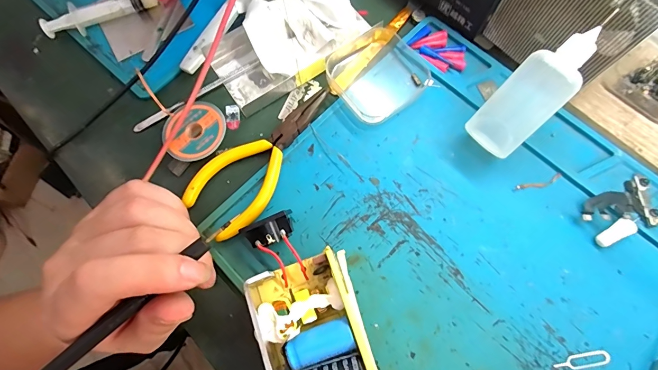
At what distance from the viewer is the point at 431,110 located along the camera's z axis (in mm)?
257

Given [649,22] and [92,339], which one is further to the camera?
[649,22]

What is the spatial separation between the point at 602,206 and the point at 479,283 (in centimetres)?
9.7

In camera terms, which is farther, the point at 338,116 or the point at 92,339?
the point at 338,116

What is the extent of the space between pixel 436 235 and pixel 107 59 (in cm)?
28.6

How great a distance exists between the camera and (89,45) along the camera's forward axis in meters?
0.28

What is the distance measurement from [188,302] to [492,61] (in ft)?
0.85

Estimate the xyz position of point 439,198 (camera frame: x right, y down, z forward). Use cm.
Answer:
(7.6, 0.9, 24.1)

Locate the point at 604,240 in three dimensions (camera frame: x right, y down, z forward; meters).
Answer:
(0.176, 0.036, 0.224)

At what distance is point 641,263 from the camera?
0.728 feet

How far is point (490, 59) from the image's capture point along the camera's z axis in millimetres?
266

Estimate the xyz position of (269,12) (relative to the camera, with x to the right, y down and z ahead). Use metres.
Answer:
(-0.045, -0.131, 0.266)

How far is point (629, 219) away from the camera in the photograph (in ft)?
0.73

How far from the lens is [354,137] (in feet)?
0.85

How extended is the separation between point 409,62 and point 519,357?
214 mm

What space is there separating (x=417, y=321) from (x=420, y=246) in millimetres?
47

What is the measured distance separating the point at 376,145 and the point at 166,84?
17.1 cm

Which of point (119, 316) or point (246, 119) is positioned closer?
point (119, 316)

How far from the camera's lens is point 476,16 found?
0.25 metres

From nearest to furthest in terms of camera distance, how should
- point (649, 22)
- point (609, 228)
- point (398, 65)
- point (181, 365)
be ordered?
point (649, 22), point (609, 228), point (398, 65), point (181, 365)

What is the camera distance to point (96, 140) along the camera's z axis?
0.27 m

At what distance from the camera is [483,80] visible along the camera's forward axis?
26.4cm

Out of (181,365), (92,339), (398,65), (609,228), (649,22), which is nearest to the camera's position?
(92,339)
